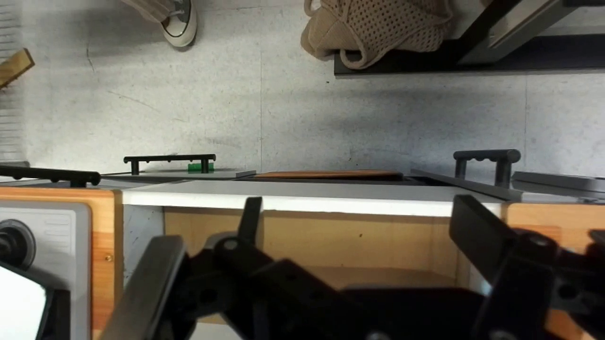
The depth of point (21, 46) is 100.1 centimetres.
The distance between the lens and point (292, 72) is 87.7 centimetres.
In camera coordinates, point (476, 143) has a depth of 80.3 centimetres.
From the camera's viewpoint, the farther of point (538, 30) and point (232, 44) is point (232, 44).
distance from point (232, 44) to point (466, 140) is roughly 62.7 centimetres
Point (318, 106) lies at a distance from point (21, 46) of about 88.5 centimetres.
